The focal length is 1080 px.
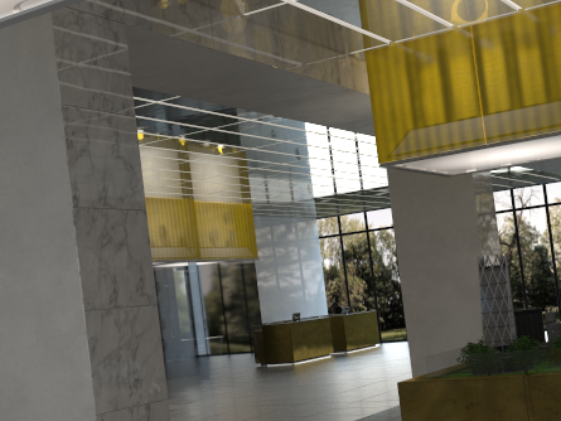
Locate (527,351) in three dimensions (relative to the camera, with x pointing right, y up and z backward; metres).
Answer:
(3.46, -2.09, -17.14)

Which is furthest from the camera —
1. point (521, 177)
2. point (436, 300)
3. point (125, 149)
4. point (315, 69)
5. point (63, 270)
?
point (521, 177)

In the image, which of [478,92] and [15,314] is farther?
[478,92]

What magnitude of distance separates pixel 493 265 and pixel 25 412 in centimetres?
1081

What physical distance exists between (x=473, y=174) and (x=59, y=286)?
13958 millimetres

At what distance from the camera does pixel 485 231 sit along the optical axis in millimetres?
23205

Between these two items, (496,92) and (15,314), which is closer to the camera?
(15,314)

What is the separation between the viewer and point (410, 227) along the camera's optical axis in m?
23.3

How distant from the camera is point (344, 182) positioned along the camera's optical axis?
36845 mm

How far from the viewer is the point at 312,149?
2776 centimetres

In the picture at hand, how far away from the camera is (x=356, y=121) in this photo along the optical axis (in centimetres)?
2079

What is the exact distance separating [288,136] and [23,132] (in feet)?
48.8

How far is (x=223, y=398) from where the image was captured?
27283 millimetres

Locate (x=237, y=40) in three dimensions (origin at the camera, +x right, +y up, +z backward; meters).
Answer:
(-0.56, 2.13, -14.10)

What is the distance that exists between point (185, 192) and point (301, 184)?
13.6 feet

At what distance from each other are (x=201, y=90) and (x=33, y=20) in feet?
17.7

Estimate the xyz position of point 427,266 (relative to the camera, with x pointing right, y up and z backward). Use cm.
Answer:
(282, -116, -2316)

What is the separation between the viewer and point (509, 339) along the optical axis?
19.1 metres

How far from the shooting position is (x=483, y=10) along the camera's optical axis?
1617cm

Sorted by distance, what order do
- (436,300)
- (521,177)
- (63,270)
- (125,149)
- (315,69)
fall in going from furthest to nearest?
1. (521,177)
2. (436,300)
3. (315,69)
4. (125,149)
5. (63,270)

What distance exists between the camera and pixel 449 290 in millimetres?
22972

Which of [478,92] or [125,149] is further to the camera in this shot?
[478,92]

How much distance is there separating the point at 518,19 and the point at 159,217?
60.3 ft
